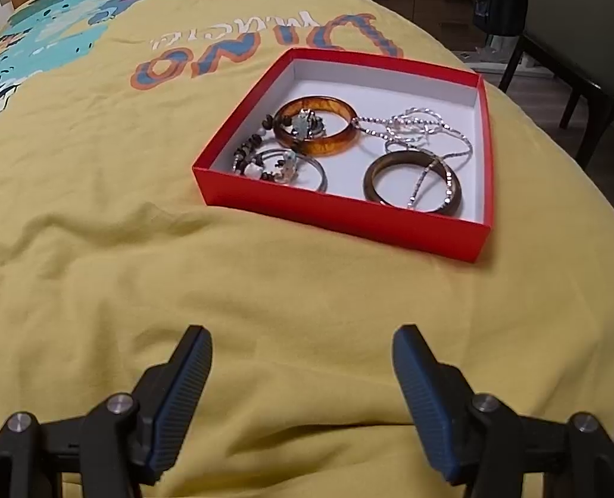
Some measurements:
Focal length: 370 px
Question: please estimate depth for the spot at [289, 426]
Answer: 15.3 cm.

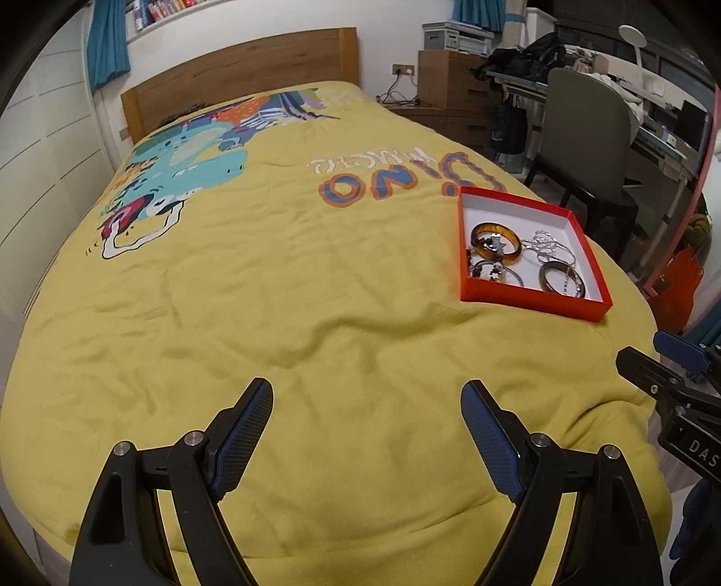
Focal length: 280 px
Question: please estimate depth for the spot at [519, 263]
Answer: 33.3 cm.

